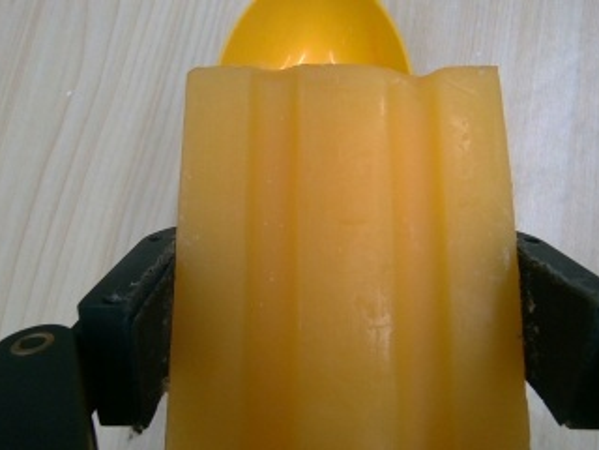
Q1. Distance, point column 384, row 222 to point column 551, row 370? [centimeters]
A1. 4.0 centimeters or so.

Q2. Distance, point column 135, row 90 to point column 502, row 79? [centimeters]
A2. 19.5 centimeters or so.

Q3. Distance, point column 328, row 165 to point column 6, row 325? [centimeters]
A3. 21.7 centimeters or so.

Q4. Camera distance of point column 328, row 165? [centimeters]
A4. Depth: 8.0 centimeters.

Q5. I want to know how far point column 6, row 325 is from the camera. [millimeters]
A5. About 211 millimeters from the camera.

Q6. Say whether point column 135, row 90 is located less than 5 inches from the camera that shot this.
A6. no

